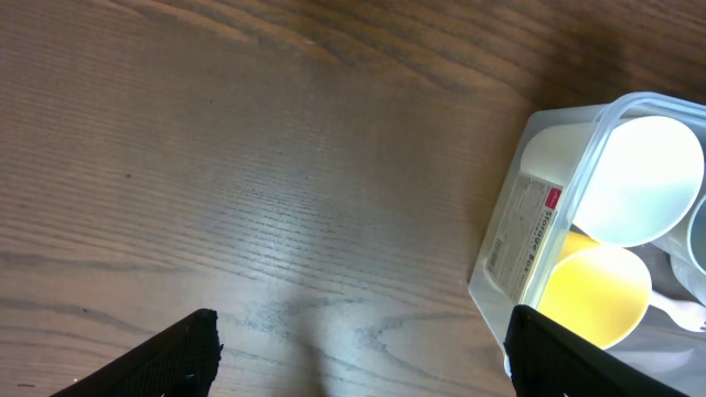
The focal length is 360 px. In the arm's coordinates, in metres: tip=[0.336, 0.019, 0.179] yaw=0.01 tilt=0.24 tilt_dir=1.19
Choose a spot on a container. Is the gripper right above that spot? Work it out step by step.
Container: at (658, 335)
Going straight down, the gripper lands at: (331, 186)
Error right in the image: about 0.314 m
Error up in the image: about -0.149 m
Image right, in the arm's axes = (cos(yaw), sin(yaw)) = (cos(0.01), sin(0.01)) = (1.000, 0.010)
Image up, in the arm's axes = (-sin(yaw), cos(yaw)) = (-0.010, 1.000)
Move = error right * image right + error up * image up = 0.314 * (1.000, 0.010) + (-0.149) * (-0.010, 1.000) = (0.315, -0.146) m
Target = tip + move = (0.336, 0.019) + (0.315, -0.146) = (0.651, -0.127) m
Length of the move = sqrt(0.315^2 + (-0.146)^2) = 0.347 m
Lined up (within 0.02 m)? 0.347 >= 0.02, so no
